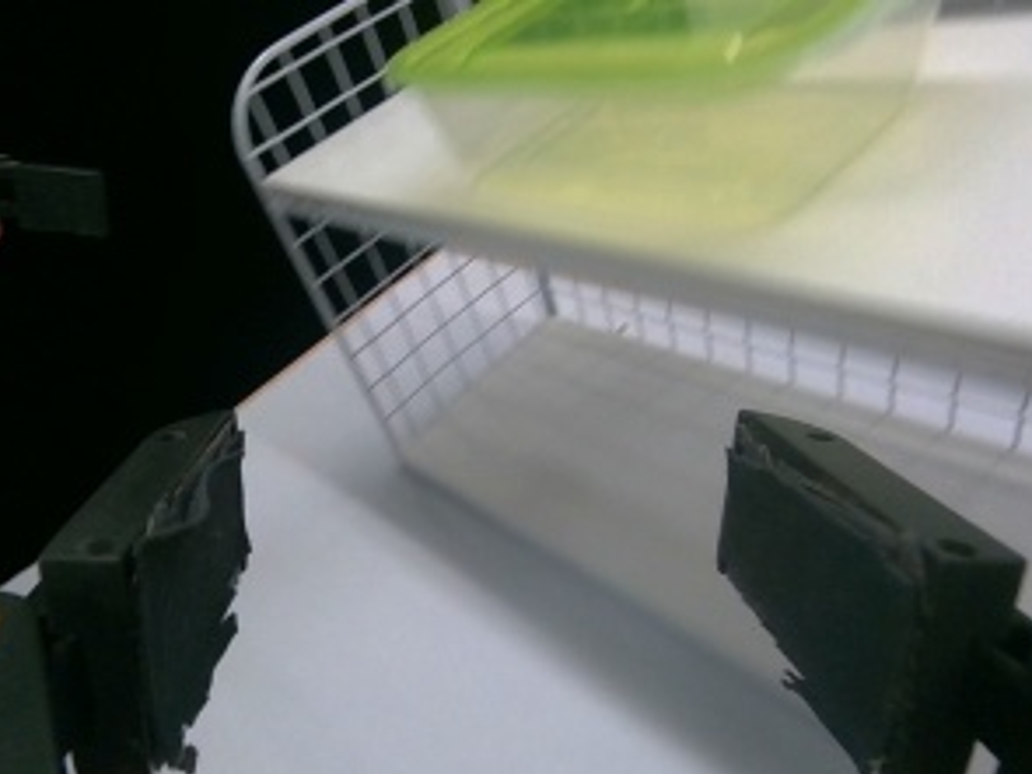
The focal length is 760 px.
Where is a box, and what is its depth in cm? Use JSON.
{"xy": [659, 96], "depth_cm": 17.9}
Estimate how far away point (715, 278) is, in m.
0.18
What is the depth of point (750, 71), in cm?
16.3
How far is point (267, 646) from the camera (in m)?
0.43
